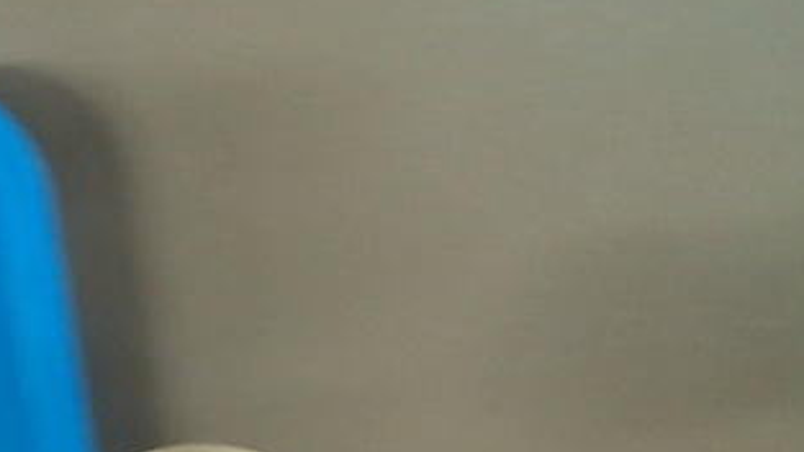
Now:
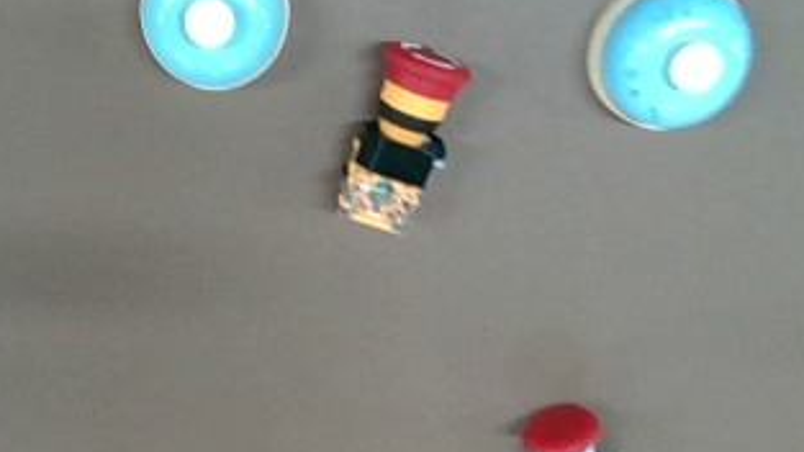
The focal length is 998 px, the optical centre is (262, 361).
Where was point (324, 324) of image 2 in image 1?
out of view
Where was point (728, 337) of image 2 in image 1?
out of view
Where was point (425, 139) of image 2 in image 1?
out of view
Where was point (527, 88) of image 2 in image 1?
out of view
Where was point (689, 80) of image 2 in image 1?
out of view
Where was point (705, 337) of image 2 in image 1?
out of view
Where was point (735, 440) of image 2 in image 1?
out of view
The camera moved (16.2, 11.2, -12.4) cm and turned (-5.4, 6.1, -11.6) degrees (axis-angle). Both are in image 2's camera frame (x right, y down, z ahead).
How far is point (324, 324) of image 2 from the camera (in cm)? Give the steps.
Match in image 1: out of view, so can't triangulate
Estimated depth ≈ 49.4 cm
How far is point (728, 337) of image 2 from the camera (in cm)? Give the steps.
Match in image 1: out of view, so can't triangulate
Estimated depth ≈ 48.9 cm
